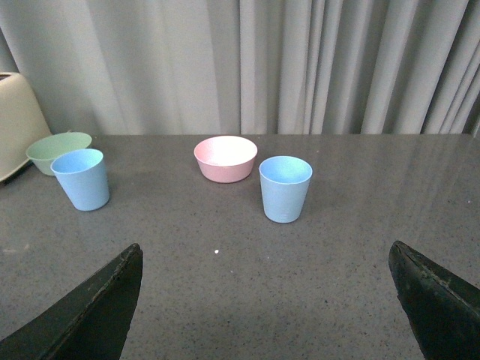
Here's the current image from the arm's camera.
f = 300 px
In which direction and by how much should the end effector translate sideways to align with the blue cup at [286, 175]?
Right by 6.4 cm.
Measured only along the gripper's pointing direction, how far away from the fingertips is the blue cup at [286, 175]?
34.6 cm.
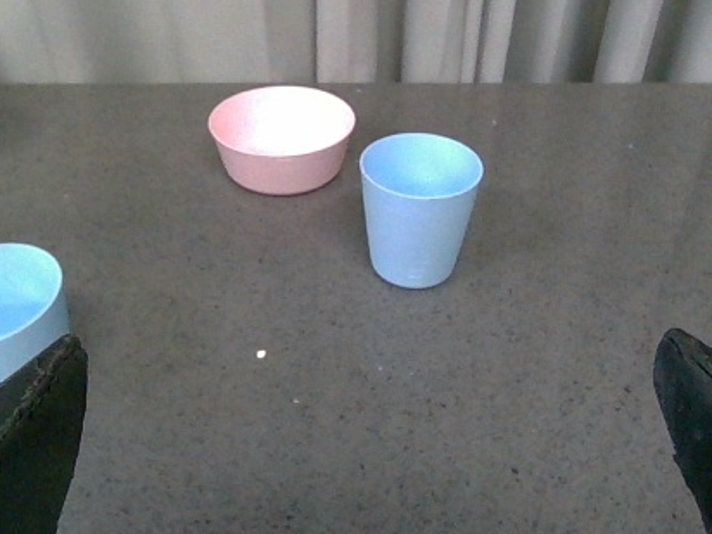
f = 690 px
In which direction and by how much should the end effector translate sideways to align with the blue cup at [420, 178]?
Right by 6.6 cm.
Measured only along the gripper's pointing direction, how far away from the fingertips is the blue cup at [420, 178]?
34.5 cm.
